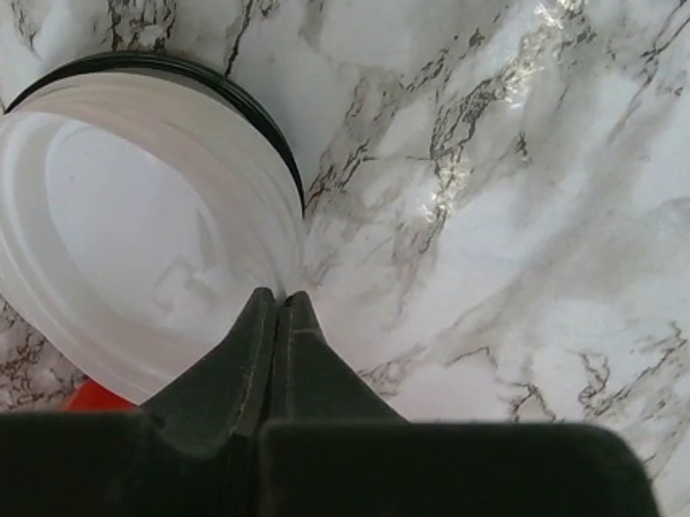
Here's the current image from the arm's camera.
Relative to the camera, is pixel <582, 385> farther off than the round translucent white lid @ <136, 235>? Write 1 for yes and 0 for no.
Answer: 1
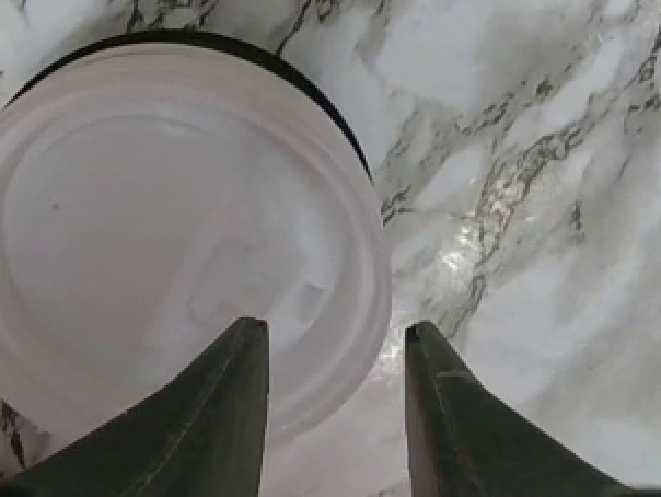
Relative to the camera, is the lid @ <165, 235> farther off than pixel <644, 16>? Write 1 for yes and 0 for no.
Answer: 0
